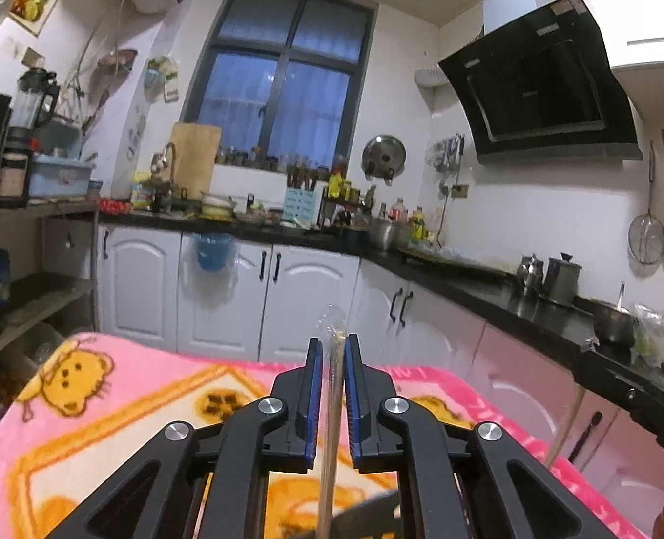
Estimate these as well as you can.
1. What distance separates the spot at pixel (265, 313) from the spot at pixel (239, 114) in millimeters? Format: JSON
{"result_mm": 1362}
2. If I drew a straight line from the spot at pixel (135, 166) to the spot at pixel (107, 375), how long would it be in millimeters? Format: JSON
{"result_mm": 1649}
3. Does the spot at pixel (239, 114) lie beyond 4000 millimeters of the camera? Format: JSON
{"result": false}
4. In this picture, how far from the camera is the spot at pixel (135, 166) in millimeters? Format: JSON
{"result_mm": 1498}
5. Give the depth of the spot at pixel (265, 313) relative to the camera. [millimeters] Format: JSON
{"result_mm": 1364}
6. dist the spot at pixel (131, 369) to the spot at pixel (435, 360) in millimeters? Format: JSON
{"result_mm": 758}
